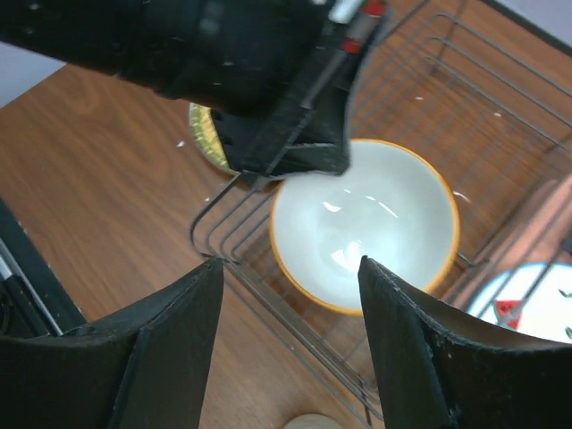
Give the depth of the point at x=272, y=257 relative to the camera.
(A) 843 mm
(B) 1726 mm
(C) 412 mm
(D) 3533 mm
C
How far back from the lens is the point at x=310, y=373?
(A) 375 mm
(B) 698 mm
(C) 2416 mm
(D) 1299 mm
A
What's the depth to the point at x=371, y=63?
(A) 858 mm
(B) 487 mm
B
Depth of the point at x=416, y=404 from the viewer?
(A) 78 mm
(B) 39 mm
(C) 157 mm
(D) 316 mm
A
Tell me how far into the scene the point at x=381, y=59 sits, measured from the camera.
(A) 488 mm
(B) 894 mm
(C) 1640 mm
A
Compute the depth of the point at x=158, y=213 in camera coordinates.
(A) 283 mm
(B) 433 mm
B
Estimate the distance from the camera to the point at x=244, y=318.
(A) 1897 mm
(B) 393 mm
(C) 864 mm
B
